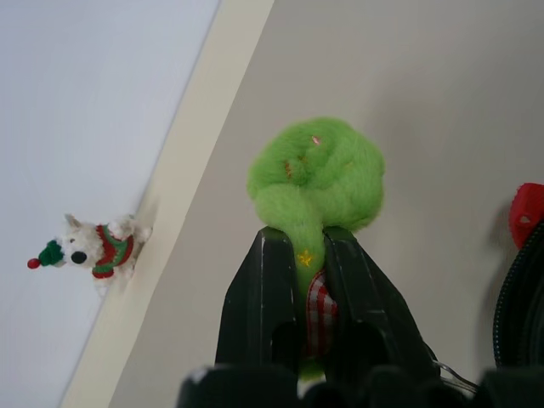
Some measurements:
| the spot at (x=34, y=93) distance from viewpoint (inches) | 17.4 |
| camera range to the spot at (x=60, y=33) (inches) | 17.2 |
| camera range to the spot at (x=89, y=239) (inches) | 16.0 |
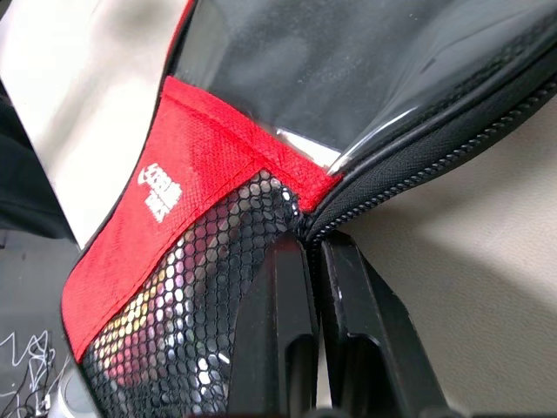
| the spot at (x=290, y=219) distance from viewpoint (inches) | 3.7 |
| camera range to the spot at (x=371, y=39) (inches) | 4.0 |
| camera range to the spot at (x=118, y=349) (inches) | 5.0 |
